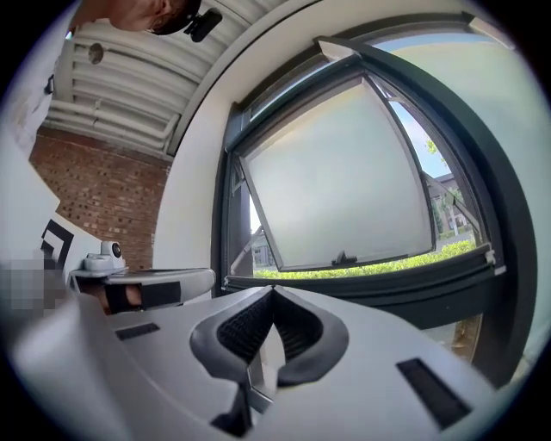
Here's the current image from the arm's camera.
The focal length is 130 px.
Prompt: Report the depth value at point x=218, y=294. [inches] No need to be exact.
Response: I'd say 20in.

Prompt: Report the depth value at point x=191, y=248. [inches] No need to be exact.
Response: I'd say 20in.

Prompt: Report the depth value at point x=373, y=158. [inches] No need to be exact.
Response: I'd say 17in.

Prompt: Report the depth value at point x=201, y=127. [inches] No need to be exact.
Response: I'd say 26in.

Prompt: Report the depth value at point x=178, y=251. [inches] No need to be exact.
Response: I'd say 18in.

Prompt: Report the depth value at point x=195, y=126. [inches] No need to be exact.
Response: I'd say 25in.

